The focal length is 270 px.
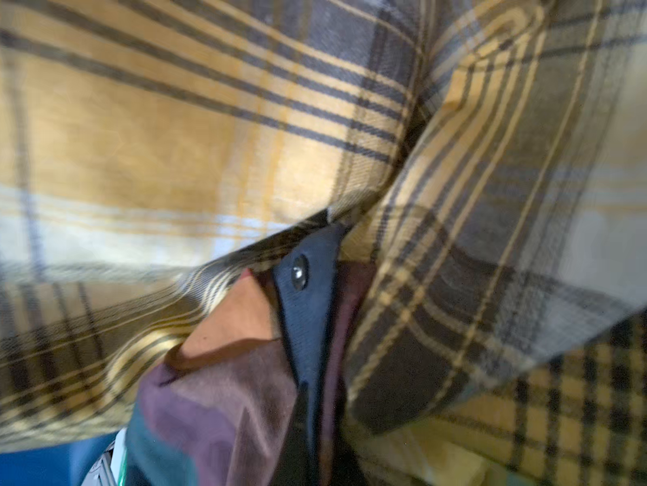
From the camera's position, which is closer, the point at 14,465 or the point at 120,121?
the point at 120,121

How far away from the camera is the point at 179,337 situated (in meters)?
0.151

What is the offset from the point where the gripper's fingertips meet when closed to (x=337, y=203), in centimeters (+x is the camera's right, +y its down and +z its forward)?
(0.9, -6.5, 2.0)

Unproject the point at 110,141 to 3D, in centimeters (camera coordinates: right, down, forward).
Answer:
(-5.9, -2.6, 7.2)

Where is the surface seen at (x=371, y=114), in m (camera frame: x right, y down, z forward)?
(0.018, -0.047, 0.106)

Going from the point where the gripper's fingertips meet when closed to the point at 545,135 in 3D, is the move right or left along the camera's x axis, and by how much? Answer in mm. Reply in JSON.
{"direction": "right", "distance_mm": 65}

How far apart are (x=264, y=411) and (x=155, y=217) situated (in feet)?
0.228

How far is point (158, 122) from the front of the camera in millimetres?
74

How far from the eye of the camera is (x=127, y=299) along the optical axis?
167 millimetres

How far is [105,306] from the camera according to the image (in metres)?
0.160

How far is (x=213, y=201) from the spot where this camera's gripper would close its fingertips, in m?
0.074

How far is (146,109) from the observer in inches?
2.80

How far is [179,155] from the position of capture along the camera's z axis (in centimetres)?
8.2

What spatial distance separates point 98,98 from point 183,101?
20mm

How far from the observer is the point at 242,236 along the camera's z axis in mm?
111

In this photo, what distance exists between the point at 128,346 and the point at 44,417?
0.042m

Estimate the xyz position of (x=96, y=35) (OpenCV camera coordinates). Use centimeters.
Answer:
(-5.1, -4.3, 5.9)

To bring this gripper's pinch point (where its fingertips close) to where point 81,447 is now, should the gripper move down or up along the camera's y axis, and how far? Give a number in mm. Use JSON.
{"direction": "down", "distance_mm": 98}

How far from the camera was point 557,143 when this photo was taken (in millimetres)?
76

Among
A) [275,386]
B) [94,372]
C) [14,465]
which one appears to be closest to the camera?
[275,386]

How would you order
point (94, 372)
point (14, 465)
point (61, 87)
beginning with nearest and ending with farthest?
point (61, 87) → point (94, 372) → point (14, 465)

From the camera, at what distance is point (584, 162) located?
0.231 ft

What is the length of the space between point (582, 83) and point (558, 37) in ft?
0.055

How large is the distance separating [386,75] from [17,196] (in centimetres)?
12.3

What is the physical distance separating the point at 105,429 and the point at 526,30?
253mm

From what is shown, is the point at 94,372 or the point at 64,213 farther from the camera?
the point at 94,372
